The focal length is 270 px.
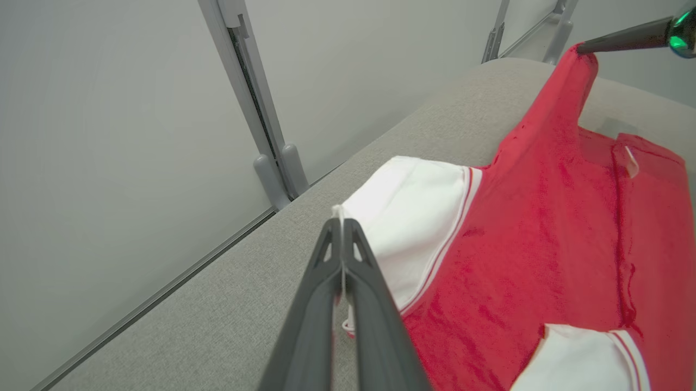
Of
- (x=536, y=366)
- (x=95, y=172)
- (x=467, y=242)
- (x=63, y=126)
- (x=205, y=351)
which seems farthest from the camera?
(x=95, y=172)

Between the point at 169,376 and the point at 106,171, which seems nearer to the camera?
the point at 169,376

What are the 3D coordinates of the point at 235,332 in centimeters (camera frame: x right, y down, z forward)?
(-9.7, 10.8, 22.8)

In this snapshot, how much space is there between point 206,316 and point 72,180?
31.2 cm

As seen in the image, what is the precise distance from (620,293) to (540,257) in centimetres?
6.8

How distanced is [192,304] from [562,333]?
1.060ft

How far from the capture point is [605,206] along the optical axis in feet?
0.896

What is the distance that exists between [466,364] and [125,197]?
0.520 metres

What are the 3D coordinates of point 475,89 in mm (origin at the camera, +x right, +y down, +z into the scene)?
(237, -222, 486)

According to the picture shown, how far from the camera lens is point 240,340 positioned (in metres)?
0.222

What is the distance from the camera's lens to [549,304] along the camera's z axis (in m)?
0.220

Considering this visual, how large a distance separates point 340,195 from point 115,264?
0.445m

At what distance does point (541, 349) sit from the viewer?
0.643 ft

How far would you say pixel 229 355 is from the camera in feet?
0.707

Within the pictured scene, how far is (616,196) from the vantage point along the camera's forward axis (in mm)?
277

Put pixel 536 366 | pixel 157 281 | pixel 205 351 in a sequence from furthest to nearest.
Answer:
pixel 157 281 > pixel 205 351 > pixel 536 366

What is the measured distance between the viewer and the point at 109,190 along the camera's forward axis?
1.299 feet

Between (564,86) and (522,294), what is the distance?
0.236m

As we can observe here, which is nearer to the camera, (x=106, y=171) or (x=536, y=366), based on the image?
(x=536, y=366)

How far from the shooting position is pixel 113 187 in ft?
1.301

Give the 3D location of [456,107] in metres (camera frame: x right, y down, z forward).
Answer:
(0.184, -0.171, 0.445)

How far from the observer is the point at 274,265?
268 mm
